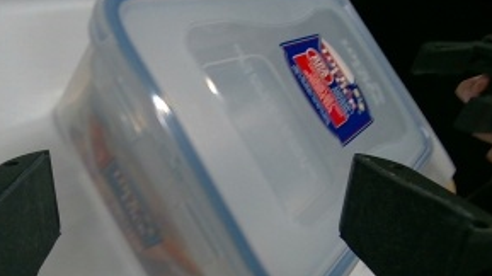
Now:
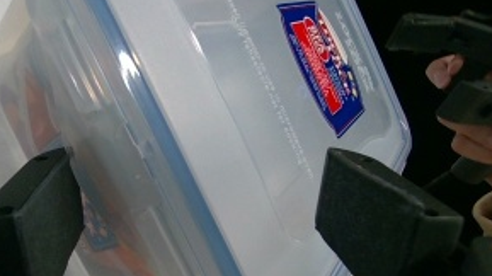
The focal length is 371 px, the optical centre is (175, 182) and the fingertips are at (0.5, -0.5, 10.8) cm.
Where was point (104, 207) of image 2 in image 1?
[151, 209]
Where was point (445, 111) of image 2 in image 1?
[461, 122]
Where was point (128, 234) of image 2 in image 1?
[169, 228]
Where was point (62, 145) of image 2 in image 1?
[116, 166]
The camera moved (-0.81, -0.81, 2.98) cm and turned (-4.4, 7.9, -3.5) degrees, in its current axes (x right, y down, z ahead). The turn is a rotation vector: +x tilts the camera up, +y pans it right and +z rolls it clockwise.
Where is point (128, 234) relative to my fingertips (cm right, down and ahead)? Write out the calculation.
In image 1: (169, 228)
Lens distortion: small
Without the rotation = (169, 228) rotated by (4.4, -7.9, 3.5) degrees = (116, 198)
Shift in y = 198 - 234 = -36 px
Pixels from centre = 198 - 182 = 16 px
Depth = (focal length * move down - pixels from centre * move ahead) / shift = (371 * (-0.81) - 16 * 2.98) / (-36) = (-300.51 - 47.68) / (-36) = -348.19 / (-36) = 9.7 cm
Right of the camera = (x - centre x) * depth / focal length = (128 - 175) * 9.7 / 371 = -1.2 cm
Down from the camera = (y - centre y) * depth / focal length = (234 - 182) * 9.7 / 371 = 1.4 cm
From the fingertips = (right, down, depth) - fingertips = (-1.2, 1.4, 9.7) - (0.5, -0.5, 10.8) = (-1.7, 1.9, -1.1) cm
Between the fingers? maybe
